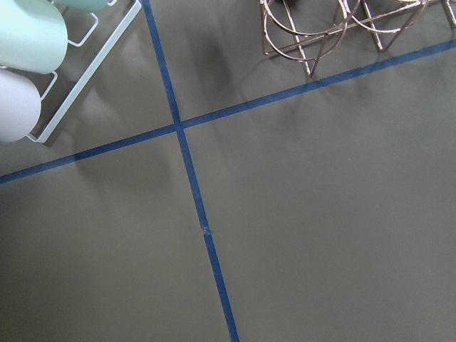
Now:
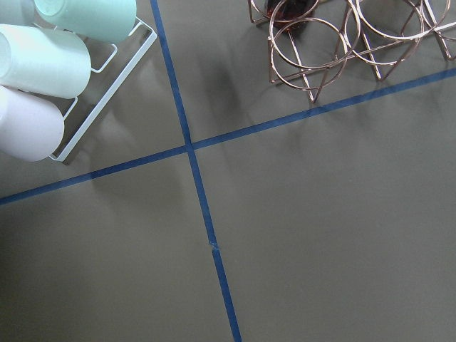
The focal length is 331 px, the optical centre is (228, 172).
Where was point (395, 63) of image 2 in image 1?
[397, 30]
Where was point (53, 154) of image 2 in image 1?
[32, 135]
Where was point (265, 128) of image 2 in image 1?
[259, 105]
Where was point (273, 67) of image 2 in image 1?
[266, 37]
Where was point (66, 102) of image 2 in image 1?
[45, 79]
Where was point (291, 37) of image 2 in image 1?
[286, 4]
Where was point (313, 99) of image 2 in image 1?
[309, 72]
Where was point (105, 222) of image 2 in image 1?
[90, 207]
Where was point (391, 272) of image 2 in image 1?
[391, 255]
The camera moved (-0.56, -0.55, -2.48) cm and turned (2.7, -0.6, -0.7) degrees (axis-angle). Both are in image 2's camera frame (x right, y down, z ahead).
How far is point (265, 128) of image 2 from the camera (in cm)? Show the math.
In image 1: (259, 105)
Lens distortion: small
Corrected for the turn = (259, 105) rotated by (-2.7, 0.6, 0.7) degrees = (263, 121)
Parallax in y = 121 - 128 = -7 px, too small to triangulate
Estimated depth ≈ 43.7 cm
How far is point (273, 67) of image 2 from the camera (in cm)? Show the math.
In image 1: (266, 37)
Lens distortion: small
Corrected for the turn = (266, 37) rotated by (-2.7, 0.6, 0.7) degrees = (270, 55)
Parallax in y = 55 - 67 = -12 px
Pixels from centre = 55 - 172 = -117 px
Depth = (focal length * move down - pixels from centre * move ahead) / parallax = (331 * (-0.55) - (-117) * (-2.48)) / (-12) = (-182.05 - 290.16) / (-12) = -472.21 / (-12) = 39.4 cm
